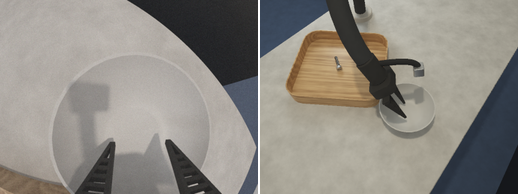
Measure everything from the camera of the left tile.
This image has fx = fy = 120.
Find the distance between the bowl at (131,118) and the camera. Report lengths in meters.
0.130 meters
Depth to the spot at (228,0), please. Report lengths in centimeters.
22.9 centimeters
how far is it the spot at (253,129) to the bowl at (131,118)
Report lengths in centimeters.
266.1 centimeters
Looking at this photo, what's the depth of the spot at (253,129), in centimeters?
137.4 centimeters
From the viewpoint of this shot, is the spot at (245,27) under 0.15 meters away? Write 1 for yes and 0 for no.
0
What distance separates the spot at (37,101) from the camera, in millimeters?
111 millimeters
